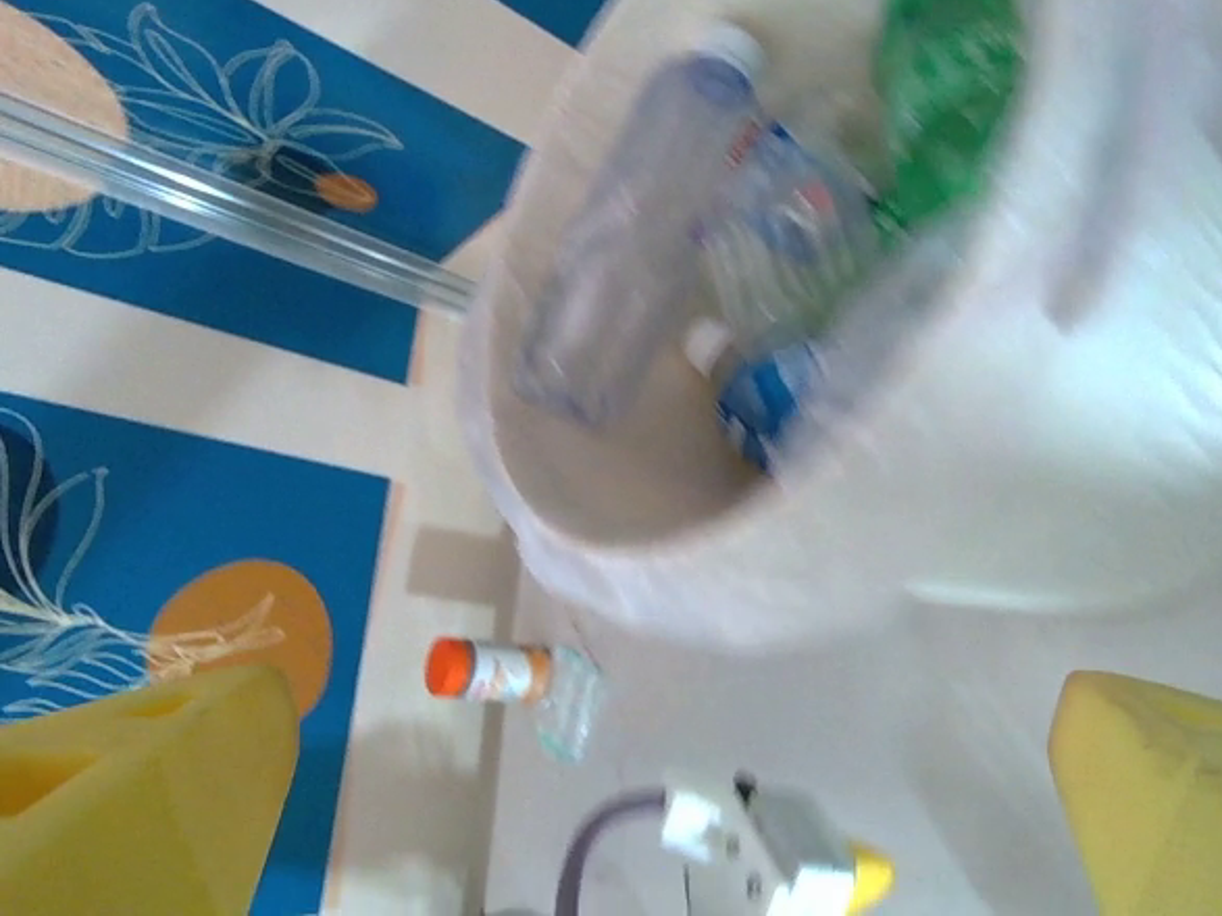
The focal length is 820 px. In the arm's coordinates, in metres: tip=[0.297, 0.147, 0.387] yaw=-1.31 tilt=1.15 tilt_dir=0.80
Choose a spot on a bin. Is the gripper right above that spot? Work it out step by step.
Bin: at (1166, 419)
Going straight down, the gripper lands: right of the image
Offset right in the image ≈ 0.002 m
Offset up in the image ≈ 0.099 m
Image right, in the arm's axes = (cos(yaw), sin(yaw)) = (cos(-1.31), sin(-1.31)) = (0.258, -0.966)
Image up, in the arm's axes = (-sin(yaw), cos(yaw)) = (0.966, 0.258)
Move = offset right × image right + offset up × image up = 0.002 × (0.258, -0.966) + 0.099 × (0.966, 0.258) = (0.096, 0.024) m
Target = tip + move = (0.297, 0.147) + (0.096, 0.024) = (0.393, 0.171) m
Length of the move = √(0.096² + 0.024²) = 0.099 m
Lined up (within 0.02 m)? 0.099 ≥ 0.02, so no
